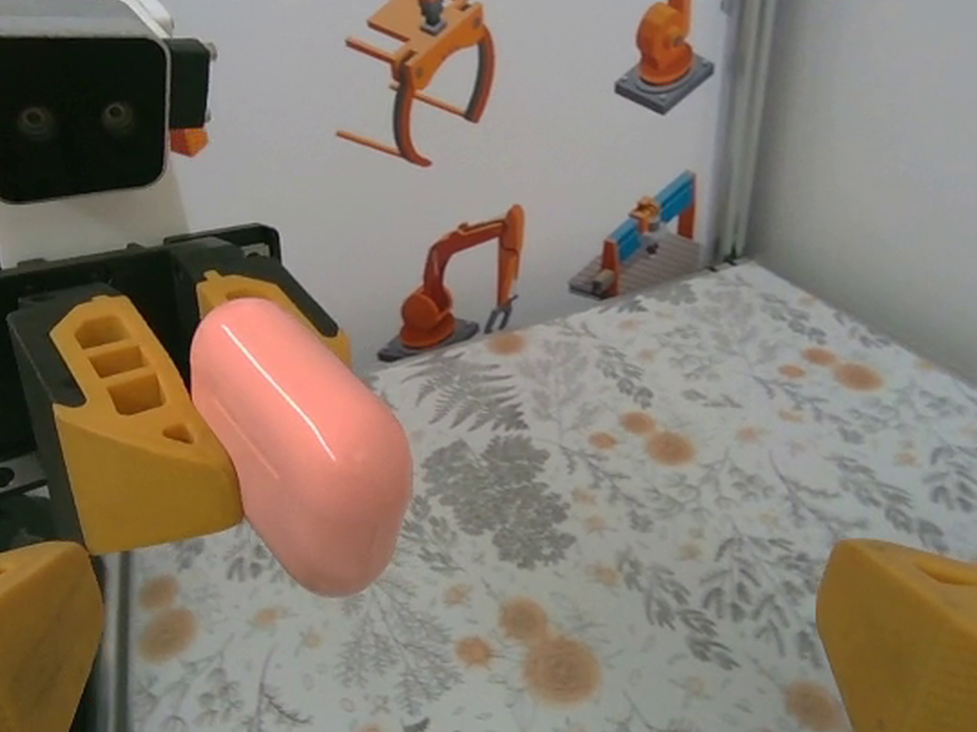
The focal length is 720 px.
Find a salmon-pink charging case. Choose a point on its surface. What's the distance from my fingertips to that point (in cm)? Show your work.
Where the fingertips would meet: at (459, 579), depth ≈ 9.4 cm
Salmon-pink charging case: at (318, 448), depth ≈ 12.1 cm
Forward = object depth − fingertip depth = 12.1 − 9.4 = 2.7 cm
Right of the fingertips ≈ -2.4 cm
Down from the fingertips ≈ -1.2 cm
Distance = √(forward² + right² + down²) = √(2.7² + (-2.4)² + (-1.2)²) = 3.8 cm
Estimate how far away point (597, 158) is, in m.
0.804
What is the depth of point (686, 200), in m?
0.879
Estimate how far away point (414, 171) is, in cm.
73.2
